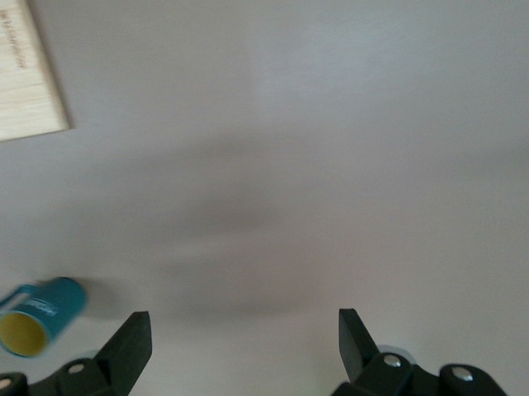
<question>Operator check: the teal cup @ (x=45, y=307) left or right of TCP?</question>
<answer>Left, that's it.</answer>
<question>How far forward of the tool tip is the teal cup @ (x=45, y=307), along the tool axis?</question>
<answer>0.289 metres along the approach axis.</answer>
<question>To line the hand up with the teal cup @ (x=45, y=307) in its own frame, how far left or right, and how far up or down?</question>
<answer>The gripper should go 0.310 metres left and 0.132 metres down.</answer>
